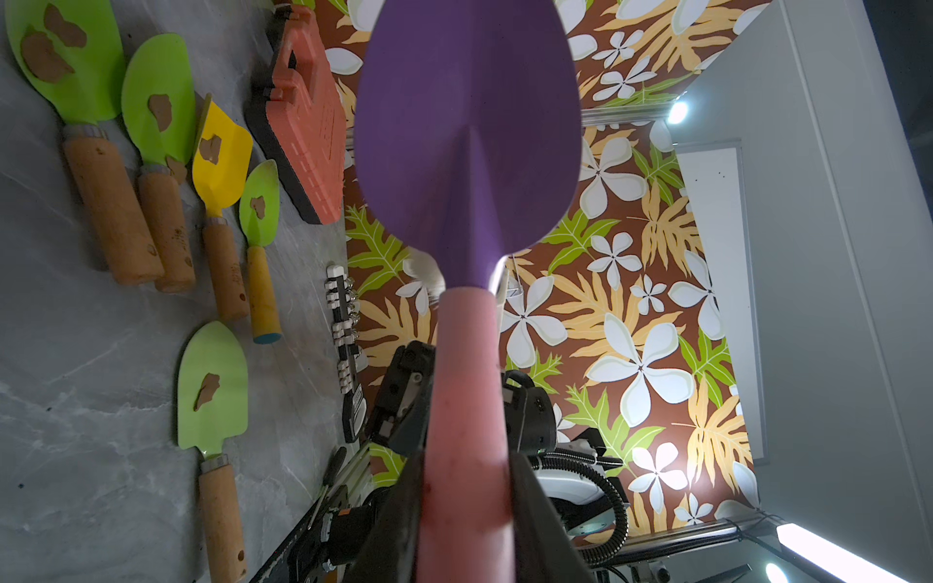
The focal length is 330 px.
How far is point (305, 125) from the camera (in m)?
0.425
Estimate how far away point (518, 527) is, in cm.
7.2
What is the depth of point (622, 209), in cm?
90.6
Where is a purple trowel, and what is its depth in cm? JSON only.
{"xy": [464, 136], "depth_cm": 10.0}
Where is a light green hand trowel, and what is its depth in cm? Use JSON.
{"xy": [160, 118], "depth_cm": 25.9}
